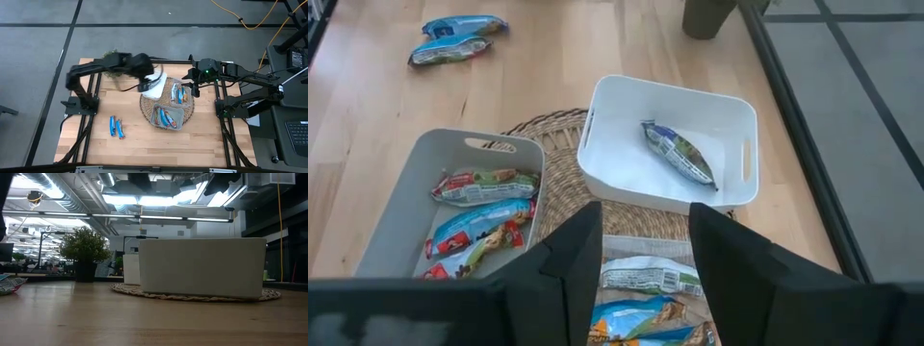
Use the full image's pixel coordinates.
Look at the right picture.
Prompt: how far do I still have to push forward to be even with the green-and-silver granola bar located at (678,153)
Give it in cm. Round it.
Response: 30

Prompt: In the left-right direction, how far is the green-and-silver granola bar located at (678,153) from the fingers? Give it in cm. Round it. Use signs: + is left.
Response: -7

